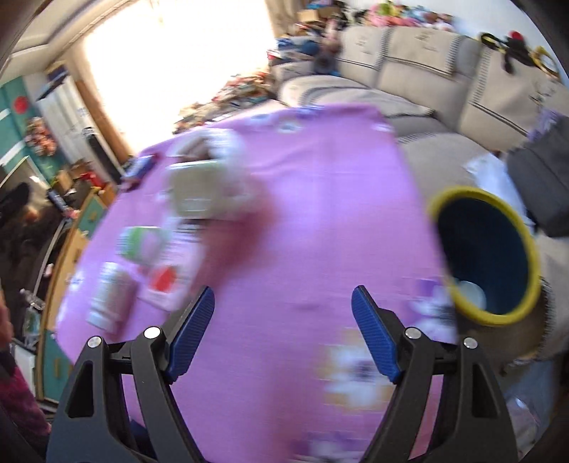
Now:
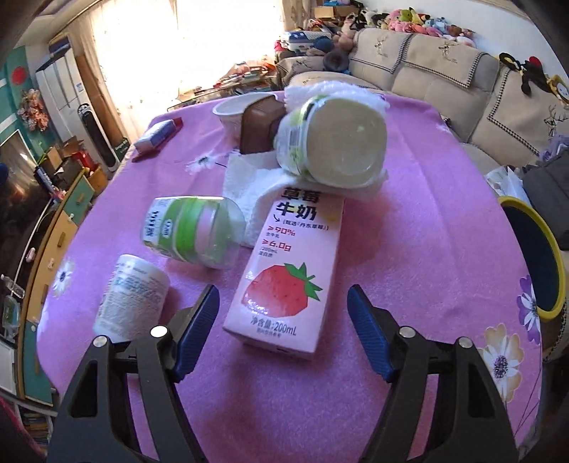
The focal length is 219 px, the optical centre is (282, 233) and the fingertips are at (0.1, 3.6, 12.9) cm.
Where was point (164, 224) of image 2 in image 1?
[130, 245]
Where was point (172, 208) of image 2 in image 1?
[132, 235]
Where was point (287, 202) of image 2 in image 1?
[182, 226]
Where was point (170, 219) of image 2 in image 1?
[132, 241]
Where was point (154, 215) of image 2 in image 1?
[125, 238]
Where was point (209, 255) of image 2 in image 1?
[149, 261]
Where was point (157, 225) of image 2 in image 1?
[127, 245]
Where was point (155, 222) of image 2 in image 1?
[126, 243]
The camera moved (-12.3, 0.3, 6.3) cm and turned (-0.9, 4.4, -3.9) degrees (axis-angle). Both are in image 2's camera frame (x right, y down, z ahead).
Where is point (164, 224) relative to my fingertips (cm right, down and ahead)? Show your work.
Match in image 1: (130, 245)
Lens distortion: too large to triangulate
Depth by eye ≈ 13.7 cm
Right of the camera ≈ -8.2 cm
Down from the camera ≈ -0.6 cm
Offset = (right, down, depth) - fingertips = (-8.2, -0.6, 13.7) - (0.1, 3.6, 12.9) = (-8.3, -4.2, 0.8) cm
Between the fingers? no
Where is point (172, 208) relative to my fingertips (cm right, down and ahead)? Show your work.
Match in image 1: (132, 235)
Lens distortion: too large to triangulate
Depth by eye ≈ 14.0 cm
Right of the camera ≈ -7.8 cm
Down from the camera ≈ -1.7 cm
Offset = (right, down, depth) - fingertips = (-7.8, -1.7, 14.0) - (0.1, 3.6, 12.9) = (-7.9, -5.3, 1.1) cm
Between the fingers? no
